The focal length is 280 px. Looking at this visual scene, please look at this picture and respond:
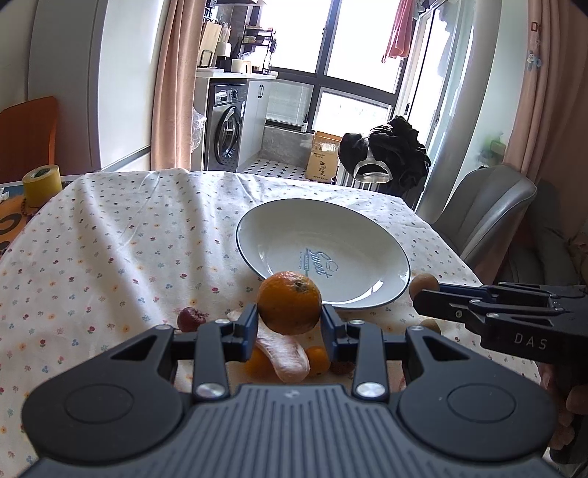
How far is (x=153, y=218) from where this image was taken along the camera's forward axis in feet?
1.16

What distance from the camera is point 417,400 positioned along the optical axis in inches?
2.04

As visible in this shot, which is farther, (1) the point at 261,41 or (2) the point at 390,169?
(1) the point at 261,41

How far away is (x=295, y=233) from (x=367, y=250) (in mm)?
101

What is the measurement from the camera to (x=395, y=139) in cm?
113.8

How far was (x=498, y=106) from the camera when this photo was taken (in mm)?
906

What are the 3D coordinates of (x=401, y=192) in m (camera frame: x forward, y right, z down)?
(1.207, 0.526, -0.250)

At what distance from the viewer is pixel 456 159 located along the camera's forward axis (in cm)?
111.8

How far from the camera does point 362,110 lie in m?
2.54

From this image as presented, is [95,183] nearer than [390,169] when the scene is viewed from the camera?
Yes

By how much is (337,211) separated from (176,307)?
0.26m

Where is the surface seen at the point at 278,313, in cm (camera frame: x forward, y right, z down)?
(13.7, -0.6, 3.5)

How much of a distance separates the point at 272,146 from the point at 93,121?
2256 mm

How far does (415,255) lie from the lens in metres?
0.40

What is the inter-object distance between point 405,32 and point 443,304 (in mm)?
2195

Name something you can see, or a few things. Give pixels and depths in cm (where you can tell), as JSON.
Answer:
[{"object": "dark red date", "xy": [190, 318], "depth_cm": 21.4}, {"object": "grey chair", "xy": [488, 205]}, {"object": "yellow tape roll", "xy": [41, 183]}, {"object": "flowered tablecloth", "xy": [128, 239], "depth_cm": 30.6}, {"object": "pale pomelo segment", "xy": [284, 355], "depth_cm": 18.8}, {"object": "white plate", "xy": [287, 228], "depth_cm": 36.6}]

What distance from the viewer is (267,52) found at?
7.312ft

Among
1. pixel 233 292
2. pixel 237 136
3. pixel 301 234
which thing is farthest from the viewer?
pixel 237 136
